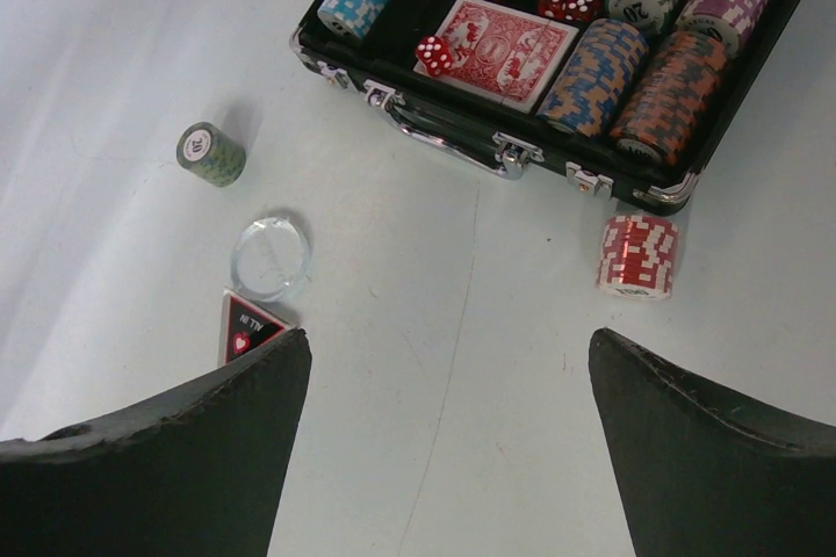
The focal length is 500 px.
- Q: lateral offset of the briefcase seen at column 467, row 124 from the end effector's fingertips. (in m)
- Right 0.012 m.
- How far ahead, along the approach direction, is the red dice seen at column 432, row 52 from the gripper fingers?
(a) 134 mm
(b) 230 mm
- b
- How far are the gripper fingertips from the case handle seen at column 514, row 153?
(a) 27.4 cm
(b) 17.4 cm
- b
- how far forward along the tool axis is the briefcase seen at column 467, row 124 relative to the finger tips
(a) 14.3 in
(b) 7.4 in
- b
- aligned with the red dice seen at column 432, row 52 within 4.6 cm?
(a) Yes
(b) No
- a
